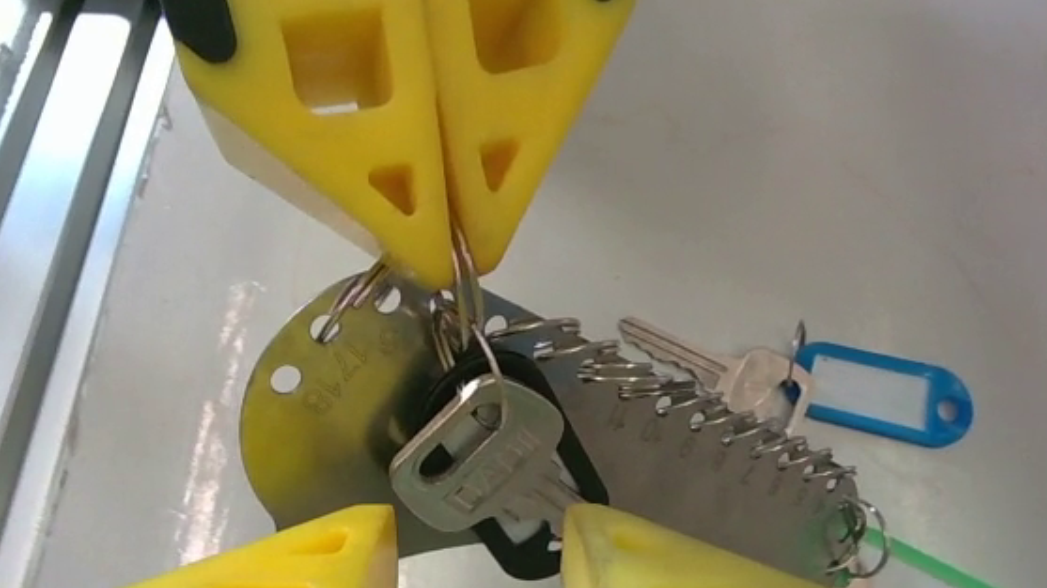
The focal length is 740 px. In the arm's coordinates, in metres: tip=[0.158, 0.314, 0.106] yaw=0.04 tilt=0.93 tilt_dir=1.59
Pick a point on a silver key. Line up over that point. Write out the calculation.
Silver key: pixel (504, 474)
Where the gripper would land: (476, 560)
Offset right in the image: about 0.003 m
Offset up in the image: about 0.011 m
Image right, in the arm's axes = (cos(yaw), sin(yaw)) = (cos(0.04), sin(0.04)) = (0.999, 0.040)
Image up, in the arm's axes = (-sin(yaw), cos(yaw)) = (-0.040, 0.999)
Move = offset right * image right + offset up * image up = 0.003 * (0.999, 0.040) + 0.011 * (-0.040, 0.999) = (0.003, 0.011) m
Target = tip + move = (0.158, 0.314) + (0.003, 0.011) = (0.161, 0.325) m
Distance to move = sqrt(0.003^2 + 0.011^2) = 0.011 m
Lined up to begin with (within 0.02 m)? 0.011 < 0.02, so yes
